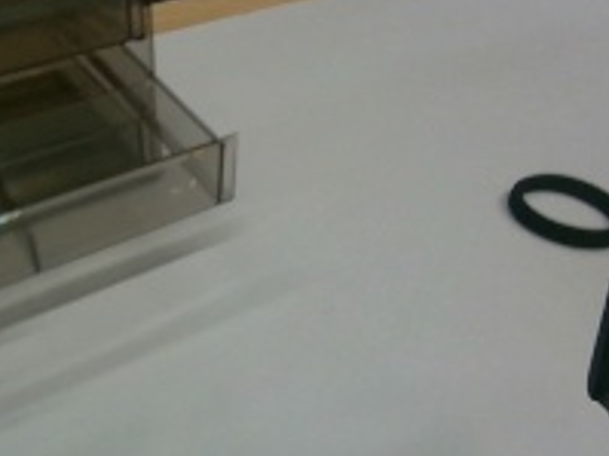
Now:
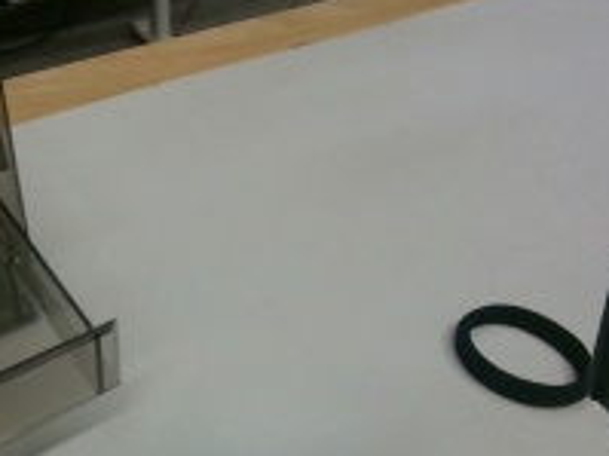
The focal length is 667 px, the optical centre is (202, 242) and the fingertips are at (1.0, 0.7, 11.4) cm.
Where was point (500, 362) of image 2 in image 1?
[548, 215]
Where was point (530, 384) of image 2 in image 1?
[575, 229]
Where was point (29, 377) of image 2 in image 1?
[149, 187]
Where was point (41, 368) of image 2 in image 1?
[161, 177]
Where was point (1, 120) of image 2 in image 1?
out of view
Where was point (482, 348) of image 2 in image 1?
[533, 205]
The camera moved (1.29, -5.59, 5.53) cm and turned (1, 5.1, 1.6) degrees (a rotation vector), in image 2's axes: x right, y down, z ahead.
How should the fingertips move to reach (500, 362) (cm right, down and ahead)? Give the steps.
Same point in image 1: (548, 215)
Lens distortion: small
Without the rotation = (548, 215) rotated by (-1, -5.1, -1.6) degrees = (475, 219)
Parallax in y = 219 - 362 = -143 px
Pixels from centre = 219 - 242 = -23 px
Depth = (focal length · move down - pixels from centre · move ahead) / parallax = (667 · (-5.59) - (-23) · 5.53) / (-143) = (-3728.53 - (-127.19)) / (-143) = -3601.34 / (-143) = 25.2 cm
Right of the camera = (x - centre x) · depth / focal length = (500 - 202) · 25.2 / 667 = 11.3 cm
Down from the camera = (y - centre y) · depth / focal length = (362 - 242) · 25.2 / 667 = 4.5 cm
From the fingertips = (right, down, depth) - fingertips = (11.3, 4.5, 25.2) - (1.0, 0.7, 11.4) = (10.3, 3.8, 13.8) cm
If I closed now, would that point be between the fingertips? no
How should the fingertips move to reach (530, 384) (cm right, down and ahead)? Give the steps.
Same point in image 1: (575, 229)
Lens distortion: small
Without the rotation = (575, 229) rotated by (-1, -5.1, -1.6) degrees = (500, 232)
Parallax in y = 232 - 384 = -152 px
Pixels from centre = 232 - 242 = -10 px
Depth = (focal length · move down - pixels from centre · move ahead) / parallax = (667 · (-5.59) - (-10) · 5.53) / (-152) = (-3728.53 - (-55.3)) / (-152) = -3673.23 / (-152) = 24.2 cm
Right of the camera ≈ 12.0 cm
Down from the camera ≈ 5.2 cm
From the fingertips = (right, down, depth) - fingertips = (12.0, 5.2, 24.2) - (1.0, 0.7, 11.4) = (11.0, 4.5, 12.8) cm
If I closed now, would that point be between the fingertips? no
